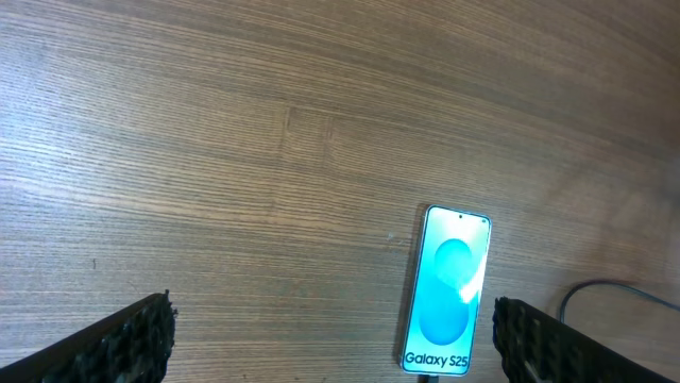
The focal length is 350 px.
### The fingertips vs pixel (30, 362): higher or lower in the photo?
The fingertips are higher in the photo.

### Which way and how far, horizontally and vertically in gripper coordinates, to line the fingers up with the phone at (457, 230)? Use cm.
Shift 10.6 centimetres to the right and 9.6 centimetres down.

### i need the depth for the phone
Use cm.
Looks like 31.1 centimetres.

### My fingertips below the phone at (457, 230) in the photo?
Yes.

